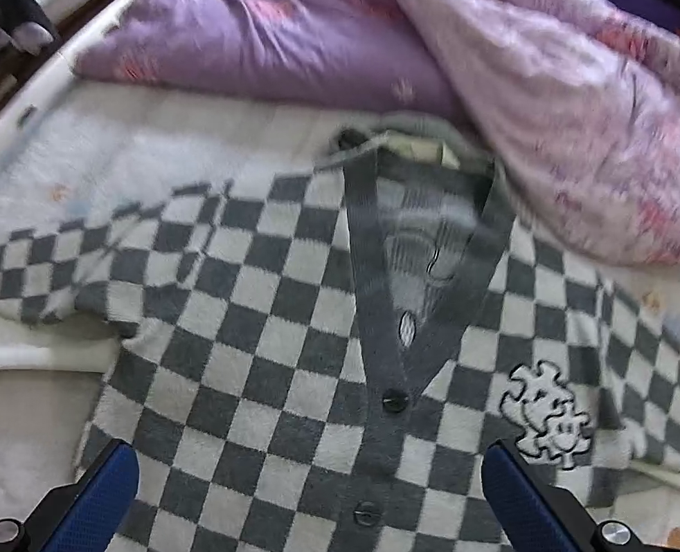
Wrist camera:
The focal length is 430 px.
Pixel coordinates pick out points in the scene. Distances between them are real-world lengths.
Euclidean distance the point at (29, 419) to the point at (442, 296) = 517 mm
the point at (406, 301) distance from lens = 459 mm
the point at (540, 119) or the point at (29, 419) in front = the point at (29, 419)
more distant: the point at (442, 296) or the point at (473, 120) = the point at (473, 120)
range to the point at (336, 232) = 489 mm
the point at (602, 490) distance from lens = 343 mm
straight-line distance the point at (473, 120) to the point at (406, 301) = 322 mm
